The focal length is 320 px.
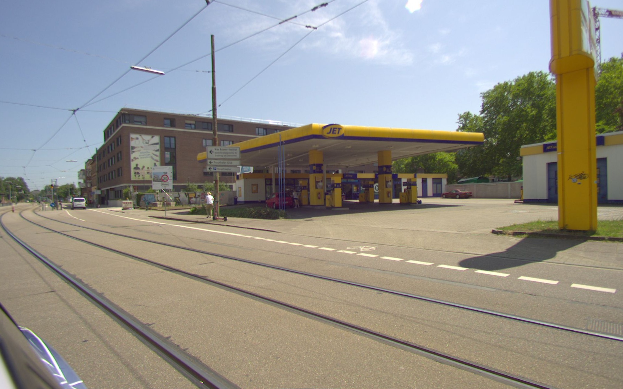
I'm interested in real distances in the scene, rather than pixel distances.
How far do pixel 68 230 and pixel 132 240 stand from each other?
708 cm

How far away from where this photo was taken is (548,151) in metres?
24.3

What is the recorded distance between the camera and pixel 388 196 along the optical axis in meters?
29.0

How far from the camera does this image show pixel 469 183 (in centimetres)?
4571

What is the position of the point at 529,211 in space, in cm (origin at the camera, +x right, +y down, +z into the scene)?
(1199, 94, 1743)

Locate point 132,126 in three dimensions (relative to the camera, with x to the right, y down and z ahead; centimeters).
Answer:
(-3181, -1186, 5930)

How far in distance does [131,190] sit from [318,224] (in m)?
46.7

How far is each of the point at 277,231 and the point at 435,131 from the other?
15575 millimetres

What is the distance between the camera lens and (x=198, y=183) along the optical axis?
6564 cm

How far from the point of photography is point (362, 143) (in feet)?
79.9

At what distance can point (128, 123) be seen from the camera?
59.3m

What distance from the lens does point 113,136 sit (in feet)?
218

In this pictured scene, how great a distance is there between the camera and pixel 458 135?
24.2 m

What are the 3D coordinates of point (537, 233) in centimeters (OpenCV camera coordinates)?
(666, 113, 935)

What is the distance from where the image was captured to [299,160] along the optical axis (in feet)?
111

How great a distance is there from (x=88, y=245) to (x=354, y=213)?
13.8 meters

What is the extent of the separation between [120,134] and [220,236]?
5883 centimetres

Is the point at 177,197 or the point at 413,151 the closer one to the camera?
the point at 413,151

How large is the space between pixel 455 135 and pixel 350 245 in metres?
18.8

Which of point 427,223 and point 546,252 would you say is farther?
point 427,223

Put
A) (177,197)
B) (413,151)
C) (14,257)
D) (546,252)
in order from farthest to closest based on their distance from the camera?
1. (177,197)
2. (413,151)
3. (14,257)
4. (546,252)

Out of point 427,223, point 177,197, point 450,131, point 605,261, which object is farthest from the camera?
point 177,197

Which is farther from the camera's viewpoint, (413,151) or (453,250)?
(413,151)
